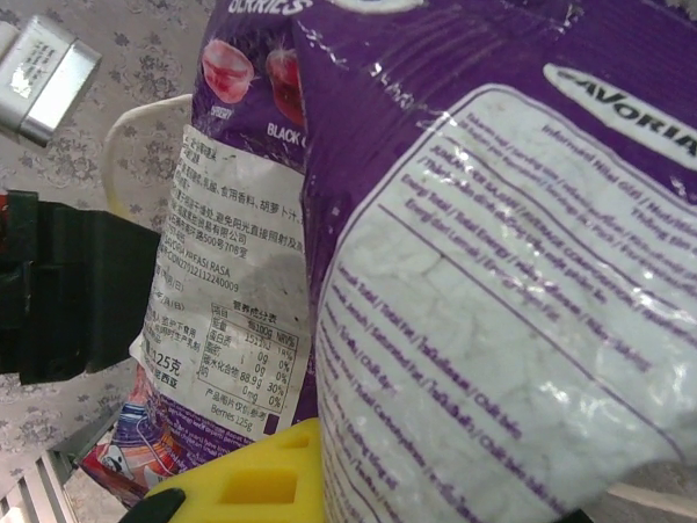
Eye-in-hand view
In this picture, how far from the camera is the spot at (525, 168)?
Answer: around 5.5cm
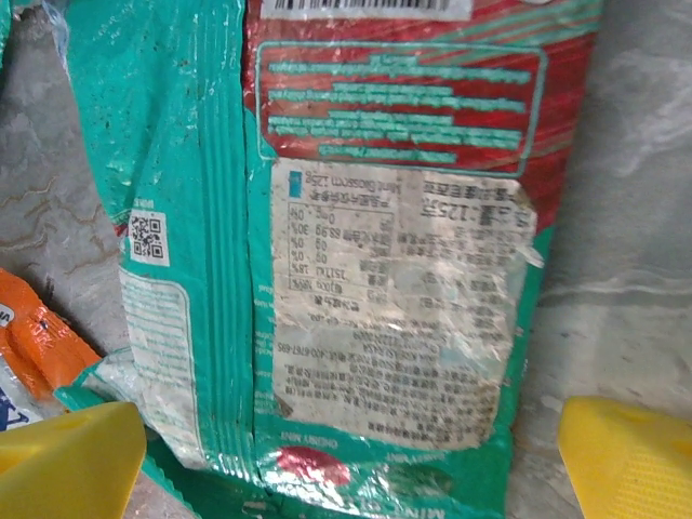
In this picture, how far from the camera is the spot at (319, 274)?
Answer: around 8.5cm
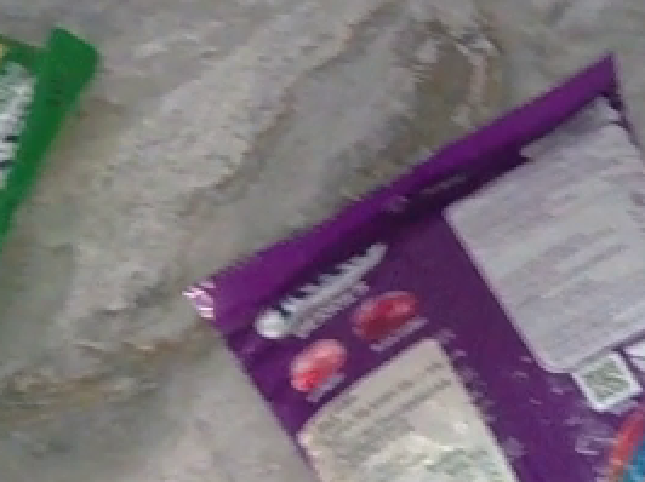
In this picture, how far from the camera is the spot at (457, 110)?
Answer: around 29.8cm
